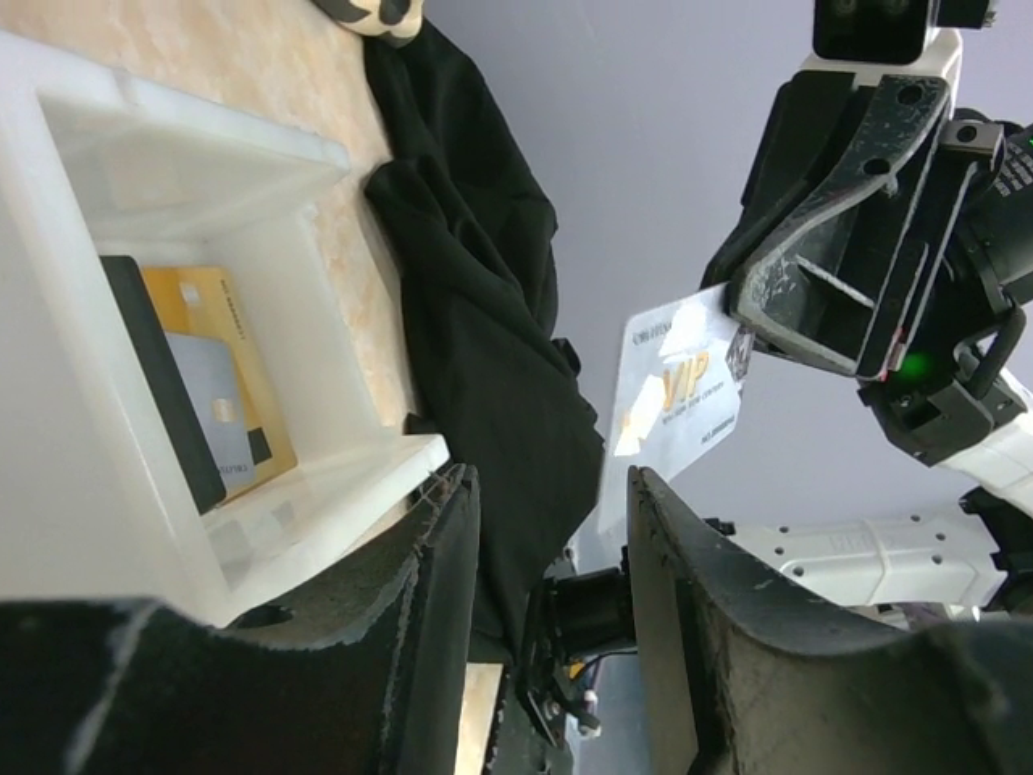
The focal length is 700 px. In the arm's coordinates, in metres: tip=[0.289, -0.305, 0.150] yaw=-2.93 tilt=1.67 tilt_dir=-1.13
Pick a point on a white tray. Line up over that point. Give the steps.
White tray: pixel (2, 420)
Where the gripper would land: (288, 562)
Offset right in the picture: about -0.061 m
Offset up in the picture: about -0.004 m
Picture right, in the arm's axes = (cos(yaw), sin(yaw)) = (cos(-2.93), sin(-2.93)) = (-0.978, -0.210)
Picture up, in the arm's axes = (-sin(yaw), cos(yaw)) = (0.210, -0.978)
Move = offset right * picture right + offset up * picture up = -0.061 * (-0.978, -0.210) + (-0.004) * (0.210, -0.978) = (0.059, 0.017) m
Target = tip + move = (0.289, -0.305) + (0.059, 0.017) = (0.348, -0.288) m
Distance to move = sqrt(0.059^2 + 0.017^2) = 0.061 m
Lined up before moving (within 0.02 m)? 0.061 >= 0.02, so no
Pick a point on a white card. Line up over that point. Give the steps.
White card: pixel (677, 396)
Where the gripper would land: (288, 562)
Offset right in the picture: about 0.016 m
Offset up in the picture: about 0.035 m
Picture right, in the arm's axes = (cos(yaw), sin(yaw)) = (cos(-2.93), sin(-2.93)) = (-0.978, -0.210)
Picture up, in the arm's axes = (-sin(yaw), cos(yaw)) = (0.210, -0.978)
Move = offset right * picture right + offset up * picture up = 0.016 * (-0.978, -0.210) + 0.035 * (0.210, -0.978) = (-0.008, -0.038) m
Target = tip + move = (0.289, -0.305) + (-0.008, -0.038) = (0.281, -0.343) m
Distance to move = sqrt((-0.008)^2 + (-0.038)^2) = 0.039 m
Lined up before moving (within 0.02 m)? 0.039 >= 0.02, so no
